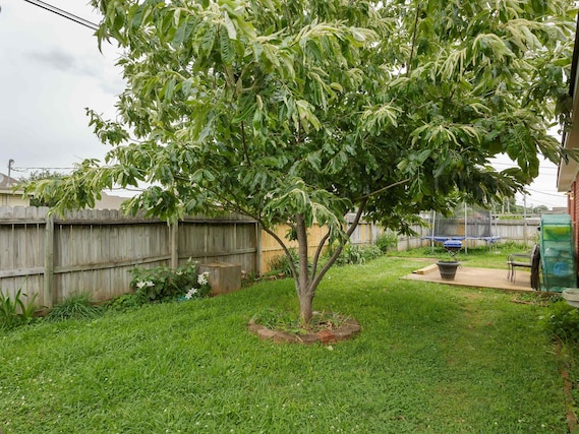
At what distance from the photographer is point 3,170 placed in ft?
75.4

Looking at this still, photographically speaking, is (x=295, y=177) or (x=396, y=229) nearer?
(x=295, y=177)

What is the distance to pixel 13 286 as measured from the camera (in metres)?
4.27

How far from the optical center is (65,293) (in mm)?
4730

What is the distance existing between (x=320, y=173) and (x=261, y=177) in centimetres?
59

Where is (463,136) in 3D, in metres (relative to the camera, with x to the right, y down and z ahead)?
(1.23, -0.57, 2.48)

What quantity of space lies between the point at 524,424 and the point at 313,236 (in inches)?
297

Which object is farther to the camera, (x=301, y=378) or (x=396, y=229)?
(x=396, y=229)

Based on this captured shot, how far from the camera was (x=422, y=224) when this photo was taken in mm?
5577

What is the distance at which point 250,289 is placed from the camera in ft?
20.4

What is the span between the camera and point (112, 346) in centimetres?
353

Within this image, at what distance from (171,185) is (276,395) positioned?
2110 millimetres

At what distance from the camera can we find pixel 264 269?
26.3 ft

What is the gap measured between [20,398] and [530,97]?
16.3 ft

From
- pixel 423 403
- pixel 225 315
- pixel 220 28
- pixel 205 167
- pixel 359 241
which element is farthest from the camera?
pixel 359 241

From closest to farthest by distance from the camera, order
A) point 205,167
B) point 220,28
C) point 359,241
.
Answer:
point 220,28, point 205,167, point 359,241

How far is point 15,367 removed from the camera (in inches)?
118

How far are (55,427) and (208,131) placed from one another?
2154 millimetres

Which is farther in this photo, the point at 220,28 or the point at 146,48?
the point at 146,48

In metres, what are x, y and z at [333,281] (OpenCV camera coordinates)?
(0.91, 1.34, 7.33)

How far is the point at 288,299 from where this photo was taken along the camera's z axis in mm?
5399

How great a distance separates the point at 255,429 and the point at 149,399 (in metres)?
0.88

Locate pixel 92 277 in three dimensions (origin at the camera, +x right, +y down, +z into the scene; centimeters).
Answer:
(-285, 88, 501)
